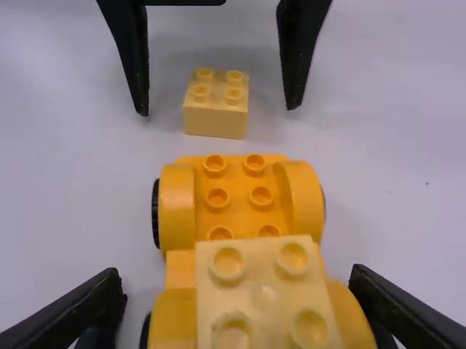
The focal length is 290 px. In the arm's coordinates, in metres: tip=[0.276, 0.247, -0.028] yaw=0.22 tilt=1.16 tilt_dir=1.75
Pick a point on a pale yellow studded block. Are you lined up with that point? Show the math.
Pale yellow studded block: at (264, 291)
Going straight down, the gripper lands at: (235, 282)
Gap right in the image ~ 0.004 m
Gap up in the image ~ -0.012 m
Image right, in the arm's axes = (cos(yaw), sin(yaw)) = (cos(0.22), sin(0.22)) = (0.976, 0.218)
Image up, in the arm's axes = (-sin(yaw), cos(yaw)) = (-0.218, 0.976)
Move = gap right * image right + gap up * image up = 0.004 * (0.976, 0.218) + (-0.012) * (-0.218, 0.976) = (0.007, -0.011) m
New position = tip + move = (0.276, 0.247) + (0.007, -0.011) = (0.283, 0.236) m
Length of the move = sqrt(0.007**2 + (-0.011)**2) = 0.013 m
Lined up (within 0.02 m)? 0.013 < 0.02, so yes
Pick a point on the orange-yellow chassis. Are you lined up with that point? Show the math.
Orange-yellow chassis: at (241, 192)
Going straight down, the gripper lands at: (235, 282)
Gap right in the image ~ 0.002 m
Gap up in the image ~ 0.031 m
Image right, in the arm's axes = (cos(yaw), sin(yaw)) = (cos(0.22), sin(0.22)) = (0.976, 0.218)
Image up, in the arm's axes = (-sin(yaw), cos(yaw)) = (-0.218, 0.976)
Move = gap right * image right + gap up * image up = 0.002 * (0.976, 0.218) + 0.031 * (-0.218, 0.976) = (-0.005, 0.031) m
New position = tip + move = (0.276, 0.247) + (-0.005, 0.031) = (0.271, 0.278) m
Length of the move = sqrt((-0.005)**2 + 0.031**2) = 0.031 m
Lined up (within 0.02 m)? 0.031 >= 0.02, so no
